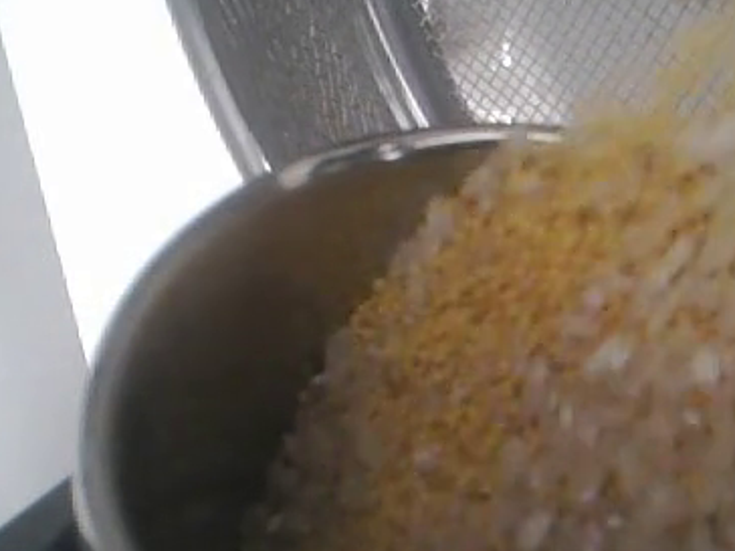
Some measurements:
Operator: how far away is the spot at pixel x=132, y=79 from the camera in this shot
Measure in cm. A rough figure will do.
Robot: Roughly 33 cm.
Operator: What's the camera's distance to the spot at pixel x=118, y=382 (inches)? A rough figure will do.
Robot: Roughly 4 in.
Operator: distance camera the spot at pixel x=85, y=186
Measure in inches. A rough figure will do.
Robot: Roughly 15 in.
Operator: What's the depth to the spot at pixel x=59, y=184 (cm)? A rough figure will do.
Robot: Roughly 40 cm.
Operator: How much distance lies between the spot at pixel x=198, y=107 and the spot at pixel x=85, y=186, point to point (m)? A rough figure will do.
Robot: Roughly 0.10 m.
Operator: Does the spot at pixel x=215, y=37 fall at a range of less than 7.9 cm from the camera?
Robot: Nope.
